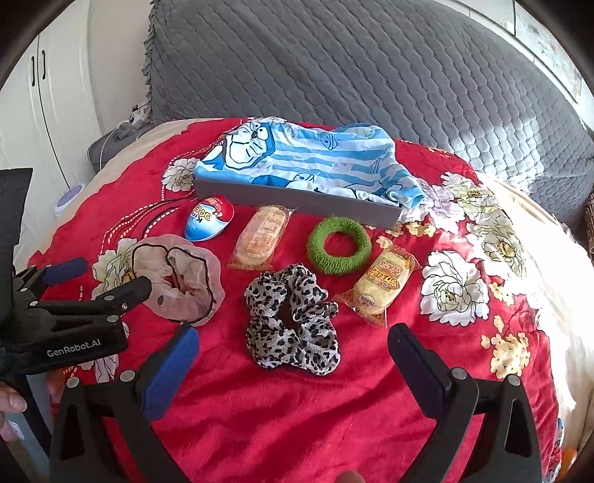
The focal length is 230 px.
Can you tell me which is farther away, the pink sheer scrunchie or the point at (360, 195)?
The point at (360, 195).
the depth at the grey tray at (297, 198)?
Approx. 288 mm.
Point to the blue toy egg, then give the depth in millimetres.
(210, 223), 260 mm
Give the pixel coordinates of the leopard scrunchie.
(293, 320)
